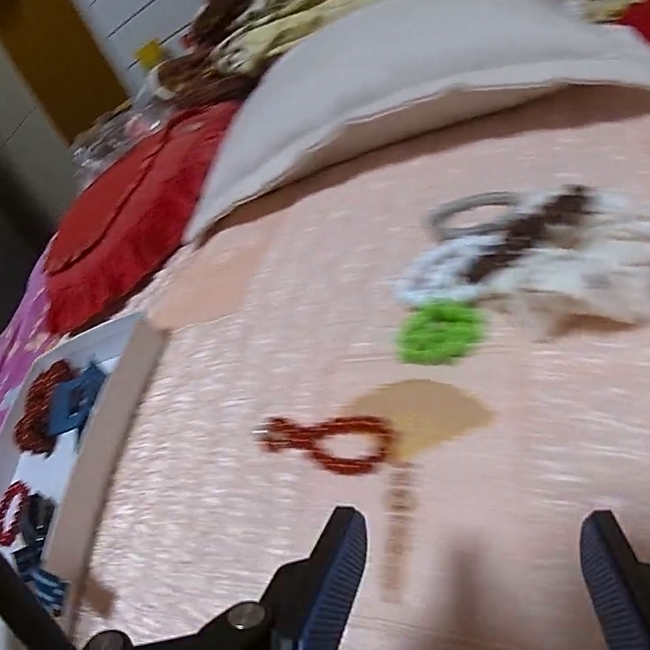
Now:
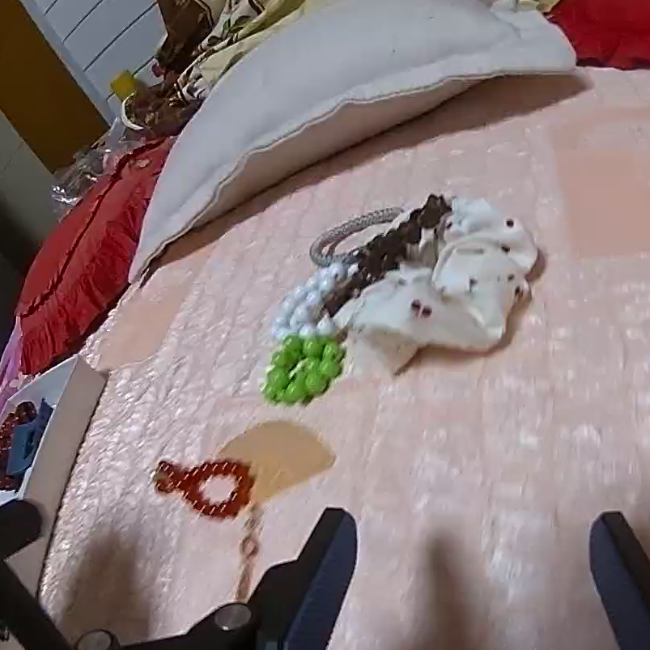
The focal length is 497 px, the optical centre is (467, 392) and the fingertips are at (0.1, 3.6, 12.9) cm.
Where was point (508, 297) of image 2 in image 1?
out of view
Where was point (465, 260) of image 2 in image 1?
[612, 244]
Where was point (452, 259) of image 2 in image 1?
[597, 242]
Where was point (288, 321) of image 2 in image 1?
[418, 286]
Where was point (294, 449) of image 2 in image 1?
[443, 406]
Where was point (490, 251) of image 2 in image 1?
[634, 240]
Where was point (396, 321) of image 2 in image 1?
[575, 290]
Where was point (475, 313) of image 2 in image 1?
[631, 291]
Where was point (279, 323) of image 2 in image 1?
[405, 287]
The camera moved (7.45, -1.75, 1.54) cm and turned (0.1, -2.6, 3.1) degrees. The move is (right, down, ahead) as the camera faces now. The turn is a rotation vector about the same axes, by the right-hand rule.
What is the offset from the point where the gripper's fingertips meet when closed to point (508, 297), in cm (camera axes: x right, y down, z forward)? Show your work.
Same point in image 1: out of view, so can't triangulate
Estimated depth ≈ 19.1 cm
Right of the camera = (x − centre x) × depth ÷ focal length = (508 − 467) × 19.1 ÷ 497 = 1.6 cm
Down from the camera = (y − centre y) × depth ÷ focal length = (297 − 392) × 19.1 ÷ 497 = -3.7 cm
From the fingertips = (right, down, depth) − fingertips = (1.6, -3.7, 19.1) − (0.1, 3.6, 12.9) = (1.5, -7.3, 6.2) cm
If I closed now, would that point be between the fingertips? no
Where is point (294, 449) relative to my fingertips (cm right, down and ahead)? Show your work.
Same point in image 1: (443, 406)
Lens distortion: small
Corrected for the turn = (443, 406) rotated by (-0.1, 2.6, -3.1) degrees = (466, 408)
Disparity in x = 466 − 294 = 172 px
Pixels from centre = 466 − 467 = -1 px
Depth = (focal length × move right − pixels from centre × move ahead) ÷ disparity = (497 × 7.45 − (-1) × 1.54) ÷ 172 = (3702.65 − (-1.54)) ÷ 172 = 3704.19 ÷ 172 = 21.5 cm
Right of the camera ≈ -7.9 cm
Down from the camera ≈ 2.6 cm
From the fingertips = (right, down, depth) − fingertips = (-7.9, 2.6, 21.5) − (0.1, 3.6, 12.9) = (-8.0, -1.0, 8.6) cm
If I closed now, would that point be between the fingertips? no
